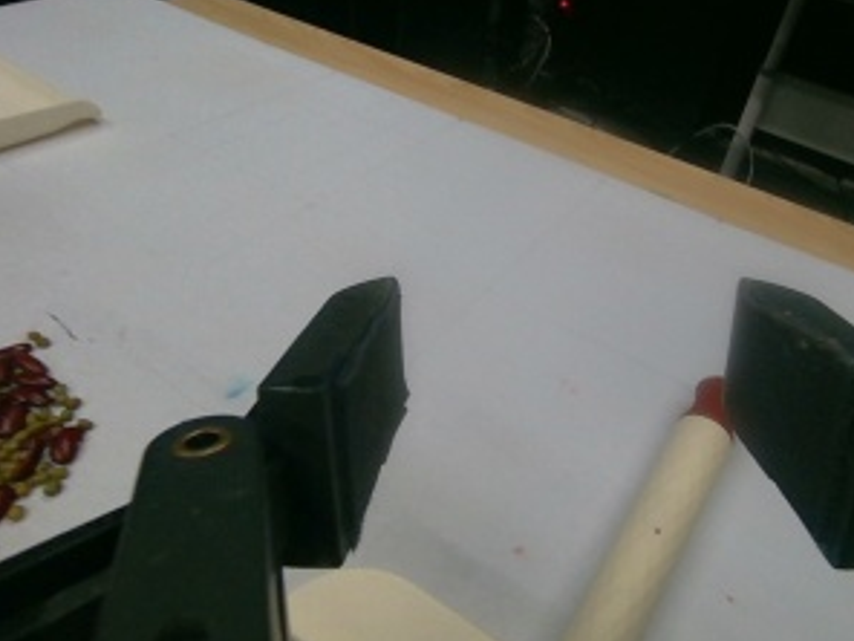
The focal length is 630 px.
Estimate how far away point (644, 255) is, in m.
0.36
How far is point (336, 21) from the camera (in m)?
1.31
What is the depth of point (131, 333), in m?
0.27
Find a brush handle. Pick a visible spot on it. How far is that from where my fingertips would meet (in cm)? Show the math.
Where the fingertips would meet: pixel (565, 342), depth ≈ 11.2 cm
Brush handle: pixel (613, 616), depth ≈ 19.5 cm
Forward = object depth - fingertip depth = 19.5 - 11.2 = 8.3 cm
Right of the fingertips ≈ 2.2 cm
Down from the fingertips ≈ 9.1 cm
Distance = sqrt(forward^2 + right^2 + down^2) = sqrt(8.3^2 + 2.2^2 + 9.1^2) = 12.5 cm
